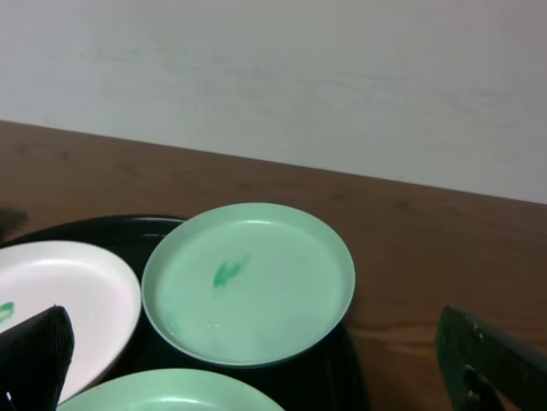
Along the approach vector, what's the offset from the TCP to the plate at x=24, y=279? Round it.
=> Roughly 20 centimeters.
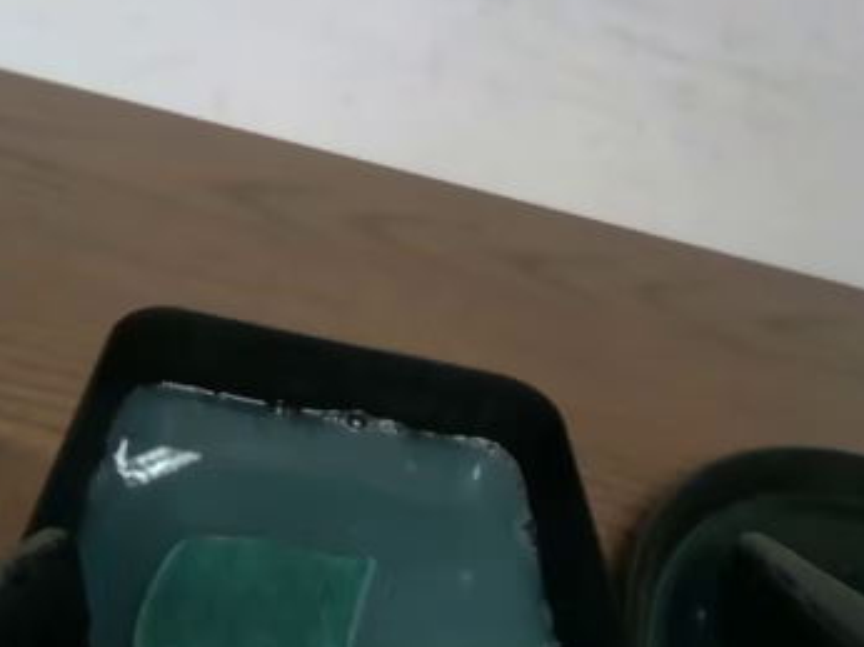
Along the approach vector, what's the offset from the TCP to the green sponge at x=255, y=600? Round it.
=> Roughly 10 centimeters.
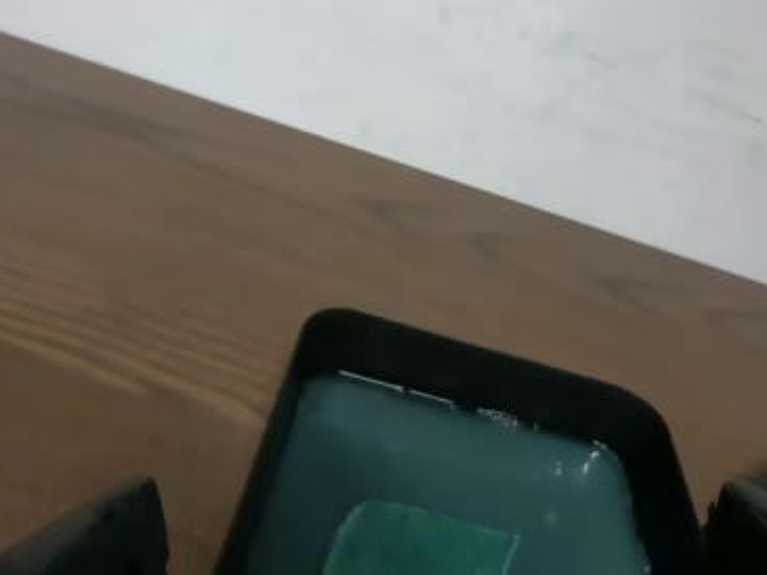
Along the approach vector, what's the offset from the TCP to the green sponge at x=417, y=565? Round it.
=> Roughly 10 centimeters.
